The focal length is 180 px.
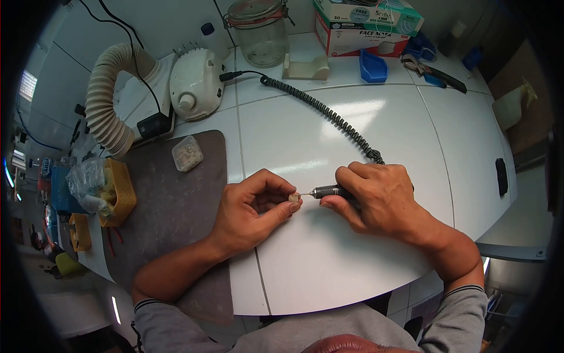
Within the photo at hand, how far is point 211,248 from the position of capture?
220 mm

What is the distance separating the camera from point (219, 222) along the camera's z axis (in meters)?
0.222

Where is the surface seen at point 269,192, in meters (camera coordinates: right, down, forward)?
(-0.022, 0.031, 0.257)

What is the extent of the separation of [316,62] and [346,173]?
0.238 m

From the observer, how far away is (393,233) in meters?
0.198

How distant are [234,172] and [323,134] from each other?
0.165 m

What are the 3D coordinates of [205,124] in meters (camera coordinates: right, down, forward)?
(-0.155, -0.091, 0.326)

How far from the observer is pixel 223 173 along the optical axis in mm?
301

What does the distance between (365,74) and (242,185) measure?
1.029 ft

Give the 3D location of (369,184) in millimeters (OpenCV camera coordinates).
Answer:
(104, 17, 202)

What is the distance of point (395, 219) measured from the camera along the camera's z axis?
193mm

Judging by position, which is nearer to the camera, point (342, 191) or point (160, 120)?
point (342, 191)

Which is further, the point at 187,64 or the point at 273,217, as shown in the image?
the point at 187,64

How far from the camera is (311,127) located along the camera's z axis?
30.3 centimetres

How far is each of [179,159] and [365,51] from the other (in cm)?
45.0

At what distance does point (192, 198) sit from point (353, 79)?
15.35 inches

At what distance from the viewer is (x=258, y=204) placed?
264 millimetres

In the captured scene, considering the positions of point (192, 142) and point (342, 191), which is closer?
point (342, 191)

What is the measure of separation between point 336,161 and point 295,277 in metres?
0.205

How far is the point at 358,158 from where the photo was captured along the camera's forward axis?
0.937 ft

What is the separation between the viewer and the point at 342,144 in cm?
29.2
